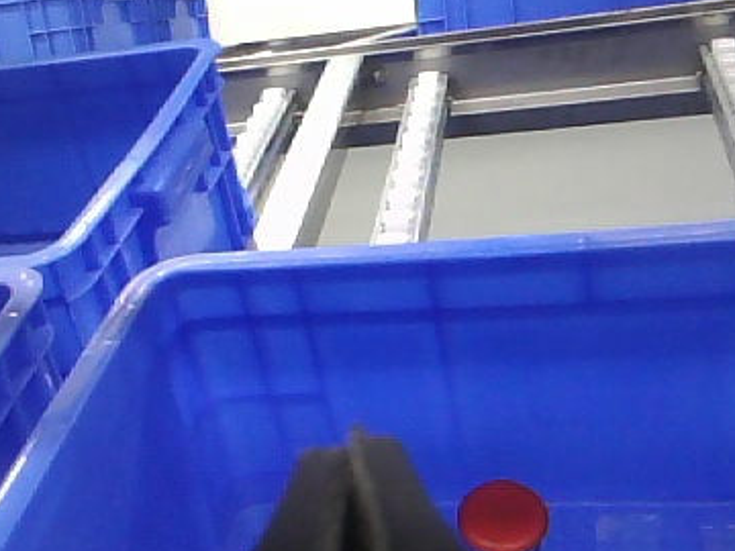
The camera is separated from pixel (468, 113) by 1.108 m.
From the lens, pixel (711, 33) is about 1.062 m away.
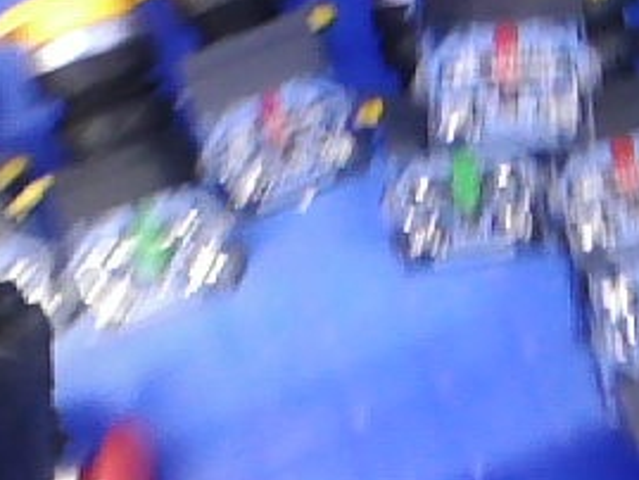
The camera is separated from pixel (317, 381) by 0.284 m.
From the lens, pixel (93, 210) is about 0.255 m away.
